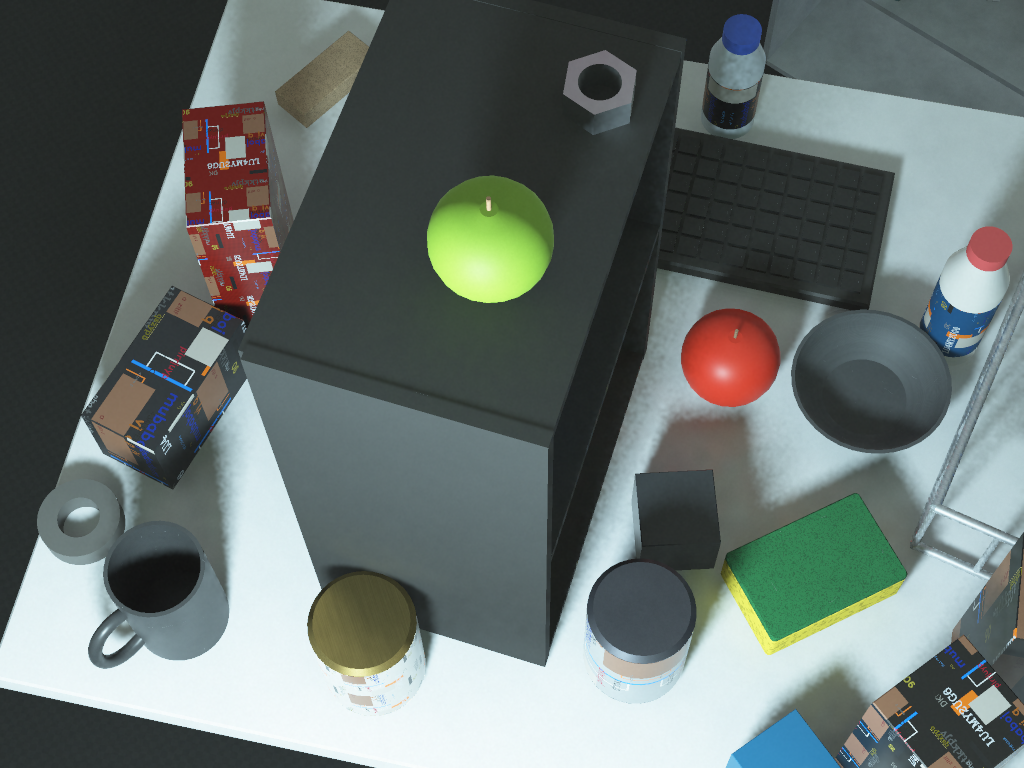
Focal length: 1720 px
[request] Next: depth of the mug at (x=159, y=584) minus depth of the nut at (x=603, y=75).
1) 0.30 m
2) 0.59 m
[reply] 1
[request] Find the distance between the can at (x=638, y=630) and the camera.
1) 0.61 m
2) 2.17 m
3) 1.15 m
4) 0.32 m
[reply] 3
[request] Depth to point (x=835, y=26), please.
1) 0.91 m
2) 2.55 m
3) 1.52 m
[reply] 2
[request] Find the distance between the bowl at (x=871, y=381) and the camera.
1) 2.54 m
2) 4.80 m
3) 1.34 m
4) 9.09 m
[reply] 3
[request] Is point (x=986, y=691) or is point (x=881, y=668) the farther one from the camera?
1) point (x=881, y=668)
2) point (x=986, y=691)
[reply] 1
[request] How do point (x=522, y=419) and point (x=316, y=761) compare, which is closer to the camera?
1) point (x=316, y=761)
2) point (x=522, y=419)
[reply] 2
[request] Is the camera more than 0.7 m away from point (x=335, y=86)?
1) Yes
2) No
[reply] 1
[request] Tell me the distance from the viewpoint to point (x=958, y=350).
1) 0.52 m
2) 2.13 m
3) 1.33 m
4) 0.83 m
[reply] 3
